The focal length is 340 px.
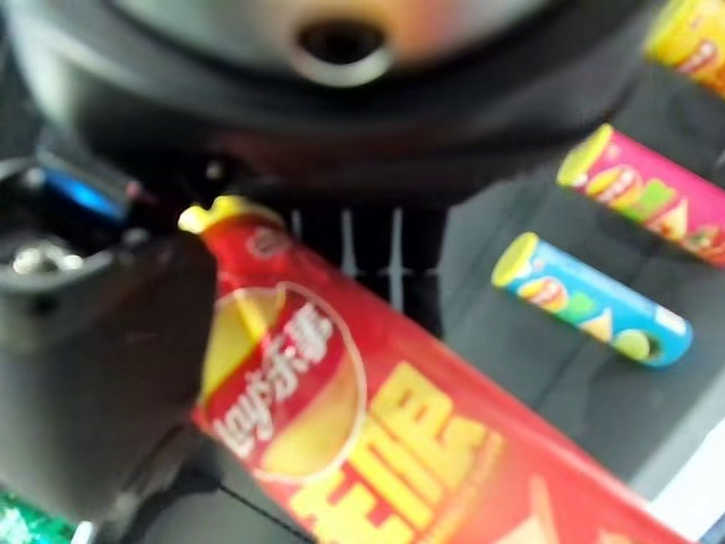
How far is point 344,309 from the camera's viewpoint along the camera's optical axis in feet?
0.274

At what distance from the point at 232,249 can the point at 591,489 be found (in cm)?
9.9

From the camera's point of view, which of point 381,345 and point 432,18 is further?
point 381,345

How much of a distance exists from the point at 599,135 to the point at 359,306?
0.386m

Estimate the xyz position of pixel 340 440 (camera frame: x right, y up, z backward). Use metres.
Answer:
(-0.005, -0.035, -0.077)

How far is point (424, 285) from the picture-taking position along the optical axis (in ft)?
0.384

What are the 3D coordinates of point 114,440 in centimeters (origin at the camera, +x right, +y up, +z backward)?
(-4.6, -2.9, -6.4)

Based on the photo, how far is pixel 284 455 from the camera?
79 mm

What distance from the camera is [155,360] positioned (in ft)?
0.213

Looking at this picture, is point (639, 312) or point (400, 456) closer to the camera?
point (400, 456)

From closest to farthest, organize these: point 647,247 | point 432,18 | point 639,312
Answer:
1. point 432,18
2. point 639,312
3. point 647,247

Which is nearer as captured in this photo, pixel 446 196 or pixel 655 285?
pixel 446 196

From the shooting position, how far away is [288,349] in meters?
0.082

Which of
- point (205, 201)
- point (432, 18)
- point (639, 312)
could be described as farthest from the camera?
point (639, 312)

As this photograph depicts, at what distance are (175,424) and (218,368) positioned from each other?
0.014 metres

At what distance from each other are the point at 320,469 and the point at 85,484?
0.147ft

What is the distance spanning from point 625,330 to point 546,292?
87 mm

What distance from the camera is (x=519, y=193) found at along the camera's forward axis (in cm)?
51.1

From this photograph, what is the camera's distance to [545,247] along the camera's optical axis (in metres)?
0.349

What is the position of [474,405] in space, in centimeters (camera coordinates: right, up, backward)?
(2.6, -2.8, -7.9)

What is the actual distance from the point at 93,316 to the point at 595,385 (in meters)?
0.584

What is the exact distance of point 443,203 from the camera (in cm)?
8.4

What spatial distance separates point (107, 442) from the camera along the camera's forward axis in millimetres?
63
